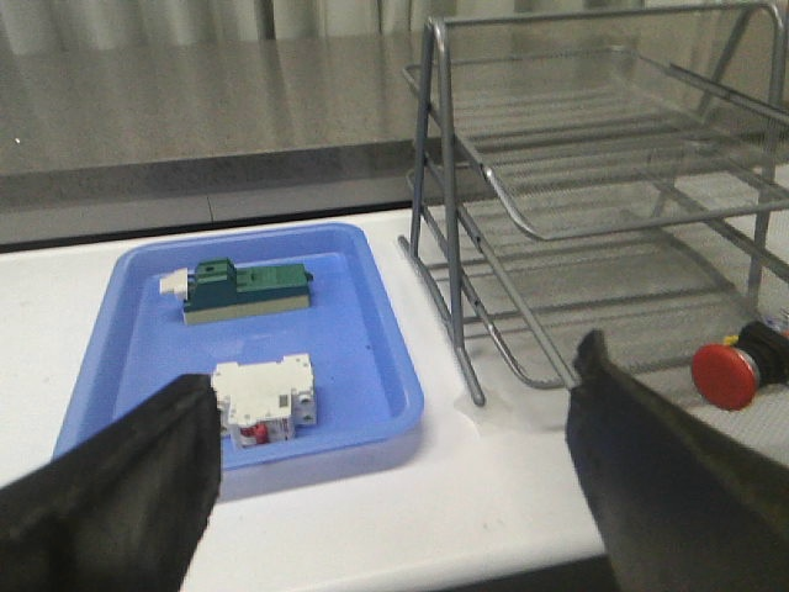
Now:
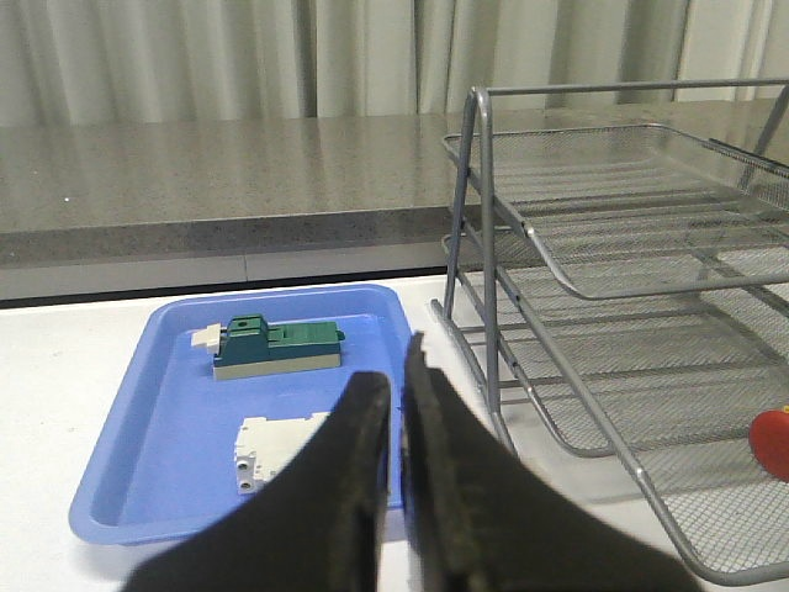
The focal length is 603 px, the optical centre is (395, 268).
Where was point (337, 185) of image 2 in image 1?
[299, 118]
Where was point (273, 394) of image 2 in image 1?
[244, 336]
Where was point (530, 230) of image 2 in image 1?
[489, 171]
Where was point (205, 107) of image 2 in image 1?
[156, 31]
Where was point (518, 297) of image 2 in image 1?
[478, 238]
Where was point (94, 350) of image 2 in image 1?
[62, 298]
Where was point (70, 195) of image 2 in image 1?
[21, 135]
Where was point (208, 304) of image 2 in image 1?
[174, 248]
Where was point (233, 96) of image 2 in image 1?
[185, 18]
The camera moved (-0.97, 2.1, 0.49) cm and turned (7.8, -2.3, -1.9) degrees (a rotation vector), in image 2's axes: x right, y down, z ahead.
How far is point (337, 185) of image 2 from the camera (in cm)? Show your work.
Same point in image 1: (299, 118)
Lens distortion: small
Without the rotation = (299, 118) rotated by (-7.8, 2.3, 1.9) degrees = (329, 201)
Disparity in y = 201 - 185 = 16 px
Pixels from centre = 201 - 268 = -67 px
Depth = (focal length * move down - pixels from centre * move ahead) / disparity = (603 * 2.1 - (-67) * 0.49) / 16 = (1266.3 - (-32.83)) / 16 = 1299.13 / 16 = 81.2 cm
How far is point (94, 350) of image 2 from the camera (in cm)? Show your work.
Same point in image 1: (62, 298)
Lens distortion: small
Without the rotation = (62, 298) rotated by (-7.8, 2.3, 1.9) degrees = (86, 369)
Disparity in y = 369 - 350 = 19 px
Pixels from centre = 369 - 268 = 101 px
Depth = (focal length * move down - pixels from centre * move ahead) / disparity = (603 * 2.1 - 101 * 0.49) / 19 = (1266.3 - 49.49) / 19 = 1216.81 / 19 = 64.0 cm
